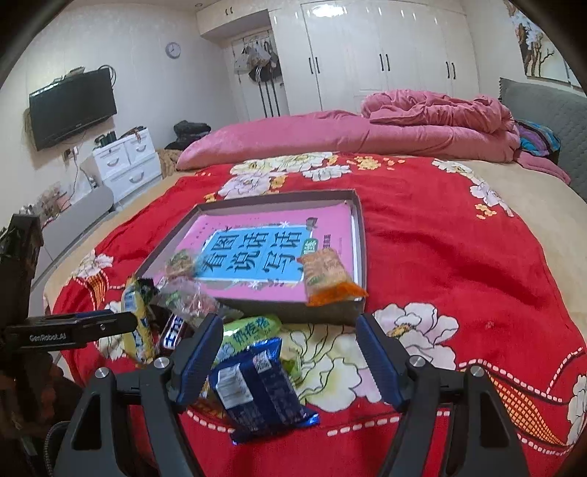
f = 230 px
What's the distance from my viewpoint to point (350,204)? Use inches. About 13.5 inches
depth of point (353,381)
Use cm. About 15.1 centimetres
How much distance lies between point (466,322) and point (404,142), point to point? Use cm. About 63.3 centimetres
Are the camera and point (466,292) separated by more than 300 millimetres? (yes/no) No
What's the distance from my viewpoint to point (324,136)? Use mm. About 642 millimetres
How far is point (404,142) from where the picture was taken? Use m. About 0.579 metres
